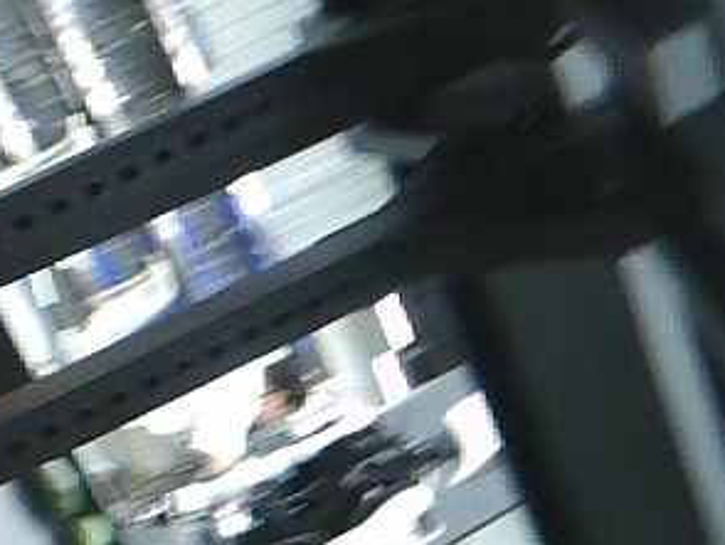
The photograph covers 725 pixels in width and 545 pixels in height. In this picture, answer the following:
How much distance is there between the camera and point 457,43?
80.1 cm

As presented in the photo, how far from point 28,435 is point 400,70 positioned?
0.346 m

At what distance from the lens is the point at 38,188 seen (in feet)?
2.577

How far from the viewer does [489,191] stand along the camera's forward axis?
769mm

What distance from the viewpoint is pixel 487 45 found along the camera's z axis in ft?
2.627

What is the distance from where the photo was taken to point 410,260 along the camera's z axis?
0.825 meters

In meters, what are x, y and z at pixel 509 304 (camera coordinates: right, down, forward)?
(0.103, 0.023, 0.851)

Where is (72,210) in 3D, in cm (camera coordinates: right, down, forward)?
(-18.8, -3.9, 79.8)

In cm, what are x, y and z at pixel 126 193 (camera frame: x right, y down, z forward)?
(-15.4, -5.1, 80.3)

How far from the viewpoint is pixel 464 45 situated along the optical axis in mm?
798

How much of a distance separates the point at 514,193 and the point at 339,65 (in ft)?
0.472

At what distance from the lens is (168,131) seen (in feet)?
2.599

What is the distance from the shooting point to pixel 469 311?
91.2cm

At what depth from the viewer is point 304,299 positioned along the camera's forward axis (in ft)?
2.719
